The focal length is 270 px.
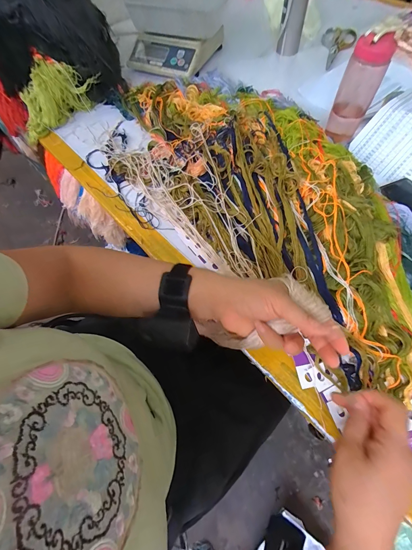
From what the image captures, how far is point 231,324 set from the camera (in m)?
0.32

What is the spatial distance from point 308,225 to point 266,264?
9.3 cm

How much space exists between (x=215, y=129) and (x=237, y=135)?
55 millimetres

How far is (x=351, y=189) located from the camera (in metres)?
0.43

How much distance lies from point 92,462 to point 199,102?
646mm

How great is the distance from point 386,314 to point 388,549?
25.9 centimetres

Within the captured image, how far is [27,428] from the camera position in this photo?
6.87 inches

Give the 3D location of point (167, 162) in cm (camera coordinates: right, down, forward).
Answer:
(-8.1, -23.4, 55.8)

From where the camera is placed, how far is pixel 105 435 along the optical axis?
22.4cm

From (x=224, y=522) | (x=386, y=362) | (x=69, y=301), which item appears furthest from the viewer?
(x=224, y=522)

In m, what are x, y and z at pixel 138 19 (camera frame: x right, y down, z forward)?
(-0.171, -0.643, 0.673)

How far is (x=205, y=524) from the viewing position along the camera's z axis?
32.26 inches

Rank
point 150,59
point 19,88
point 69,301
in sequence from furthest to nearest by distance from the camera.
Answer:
point 150,59
point 19,88
point 69,301

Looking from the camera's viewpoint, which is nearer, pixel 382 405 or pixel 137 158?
pixel 382 405

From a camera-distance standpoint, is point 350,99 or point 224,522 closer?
point 350,99

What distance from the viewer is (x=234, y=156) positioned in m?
0.50

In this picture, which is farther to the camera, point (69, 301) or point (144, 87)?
point (144, 87)

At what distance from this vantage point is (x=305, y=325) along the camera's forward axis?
0.934ft

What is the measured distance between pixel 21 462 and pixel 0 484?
13 millimetres

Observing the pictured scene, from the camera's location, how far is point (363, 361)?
354mm

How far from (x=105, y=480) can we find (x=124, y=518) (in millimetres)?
31

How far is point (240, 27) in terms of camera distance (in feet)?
2.42

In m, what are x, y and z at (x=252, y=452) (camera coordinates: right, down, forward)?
(0.084, 0.315, 0.477)
